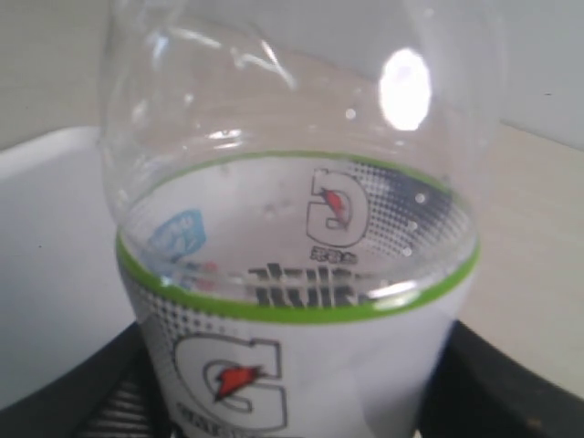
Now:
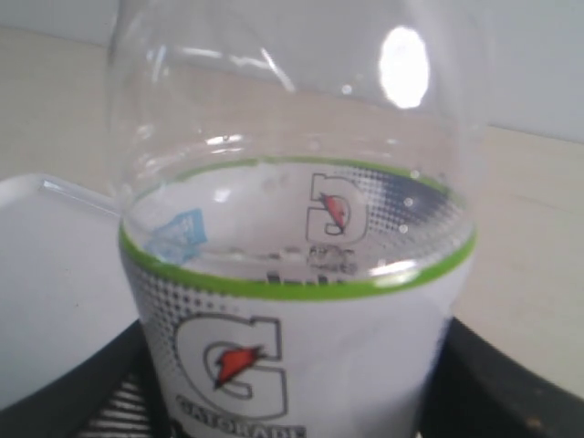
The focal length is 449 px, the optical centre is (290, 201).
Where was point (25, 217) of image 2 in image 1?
[83, 172]
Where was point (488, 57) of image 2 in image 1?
[576, 75]
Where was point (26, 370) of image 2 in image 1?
[73, 328]
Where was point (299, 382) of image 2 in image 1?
moved
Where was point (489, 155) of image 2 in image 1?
[559, 178]
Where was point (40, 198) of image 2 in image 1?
[99, 154]
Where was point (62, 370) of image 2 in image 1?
[109, 333]
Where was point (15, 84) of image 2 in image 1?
[82, 34]
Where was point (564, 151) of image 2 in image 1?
out of view
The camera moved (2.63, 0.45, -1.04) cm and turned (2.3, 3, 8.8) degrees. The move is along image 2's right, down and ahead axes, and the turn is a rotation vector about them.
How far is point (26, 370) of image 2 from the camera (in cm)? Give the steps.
Match in image 1: (73, 328)
Lens distortion: small
With the camera's turn undone = (73, 328) rotated by (-2.3, -3, -8.8) degrees = (65, 386)
Shift in x = 65 - 26 = 39 px
Pixels from centre = 65 - 290 = -225 px
Depth = (focal length * move right - pixels from centre * move ahead) / shift = (449 * 2.63 - (-225) * (-1.04)) / 39 = (1180.87 - 234) / 39 = 946.87 / 39 = 24.3 cm
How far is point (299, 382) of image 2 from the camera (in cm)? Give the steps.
Match in image 1: it moved, so can't triangulate
Estimated depth ~ 7.1 cm
